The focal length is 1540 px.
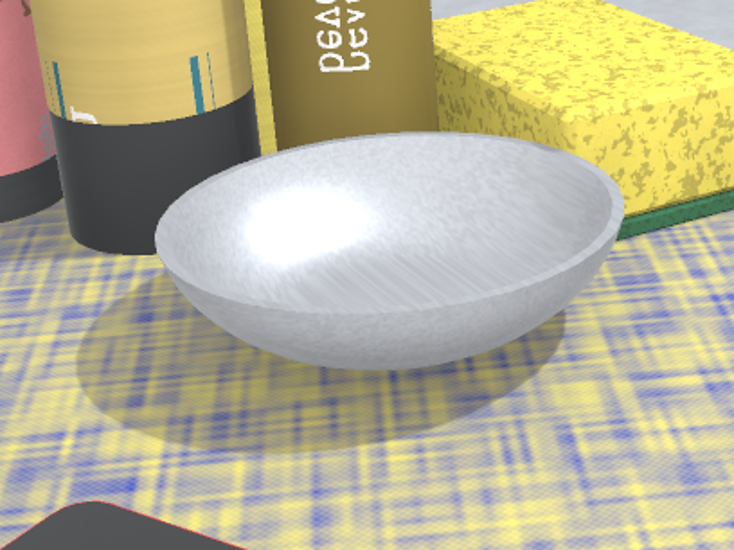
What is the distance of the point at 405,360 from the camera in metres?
0.35

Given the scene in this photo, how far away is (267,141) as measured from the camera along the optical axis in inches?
20.41

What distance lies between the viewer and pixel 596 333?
0.38m

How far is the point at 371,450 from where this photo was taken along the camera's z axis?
34.0 centimetres

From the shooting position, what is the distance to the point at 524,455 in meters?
0.33

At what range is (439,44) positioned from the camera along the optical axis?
48.0 centimetres

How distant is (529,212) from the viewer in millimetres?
416

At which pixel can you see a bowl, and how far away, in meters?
(391, 245), 0.427 meters

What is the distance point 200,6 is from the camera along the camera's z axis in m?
0.43

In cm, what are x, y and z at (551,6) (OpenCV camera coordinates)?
(6.2, -9.0, 51.2)

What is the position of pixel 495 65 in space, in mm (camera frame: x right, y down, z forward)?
(38, -62, 455)

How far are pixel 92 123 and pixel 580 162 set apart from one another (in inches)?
5.40
